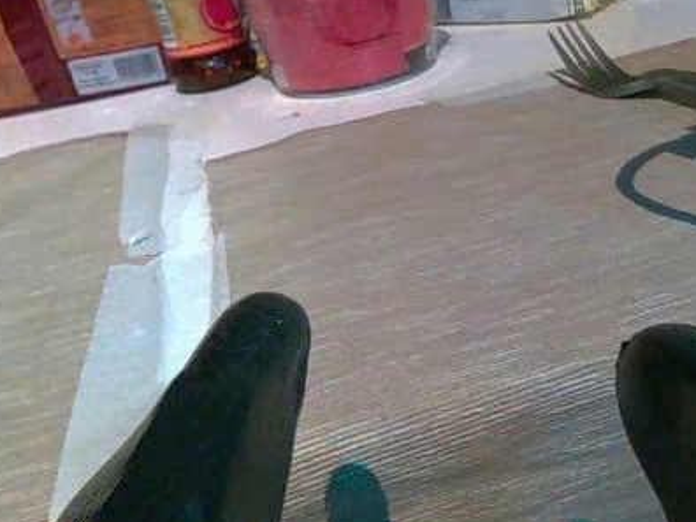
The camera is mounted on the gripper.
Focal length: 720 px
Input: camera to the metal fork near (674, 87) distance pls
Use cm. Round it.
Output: 31
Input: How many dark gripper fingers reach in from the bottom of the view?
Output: Two large ones.
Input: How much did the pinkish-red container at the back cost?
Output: I can't tell its price from the photo.
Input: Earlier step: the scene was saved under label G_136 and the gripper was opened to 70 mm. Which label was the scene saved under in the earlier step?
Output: The scene was saved under label G_136.
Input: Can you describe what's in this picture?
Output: Two dark gripper fingers reach over a wood-patterned surface with strips of whitish tape, with a fork at the right and a box, a bottle and a pinkish-red container along the back.
